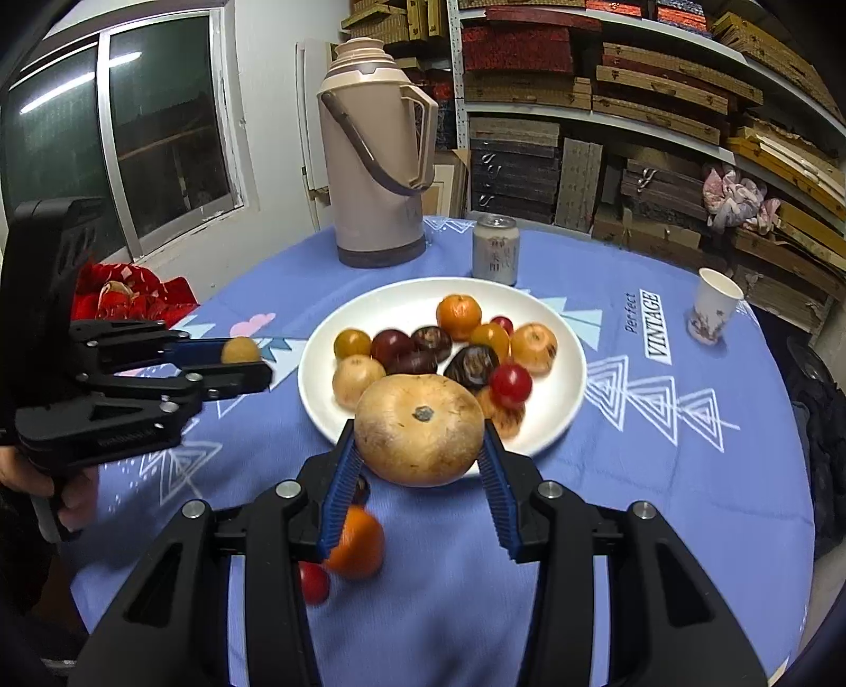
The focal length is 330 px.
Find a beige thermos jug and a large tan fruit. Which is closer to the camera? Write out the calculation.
Beige thermos jug: at (380, 170), depth: about 39.2 cm
Large tan fruit: at (418, 425), depth: about 9.7 cm
Depths: 9.7 < 39.2
Closer: large tan fruit
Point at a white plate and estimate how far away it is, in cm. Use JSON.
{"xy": [403, 306], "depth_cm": 37.5}
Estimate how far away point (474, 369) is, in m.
0.260
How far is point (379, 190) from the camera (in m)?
0.431
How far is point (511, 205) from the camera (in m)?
1.286
